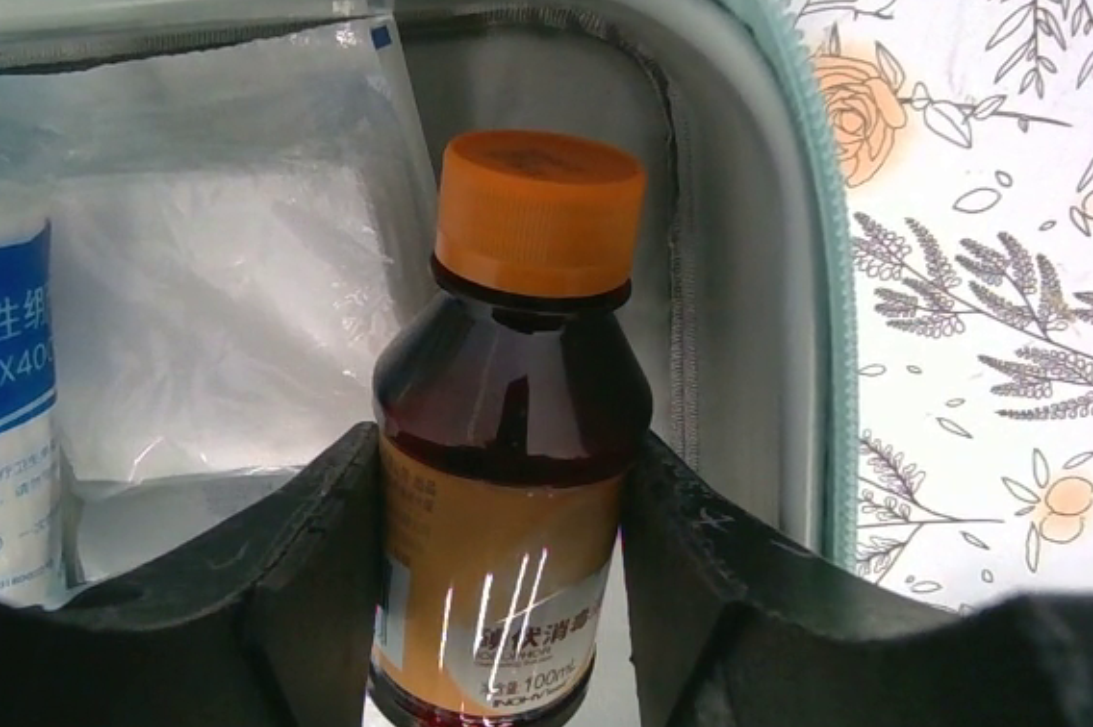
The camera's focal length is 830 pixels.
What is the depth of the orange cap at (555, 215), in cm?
11.3
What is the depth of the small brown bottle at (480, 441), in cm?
12.2
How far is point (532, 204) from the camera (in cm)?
10.8
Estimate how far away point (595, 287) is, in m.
0.114
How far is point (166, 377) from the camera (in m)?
0.158
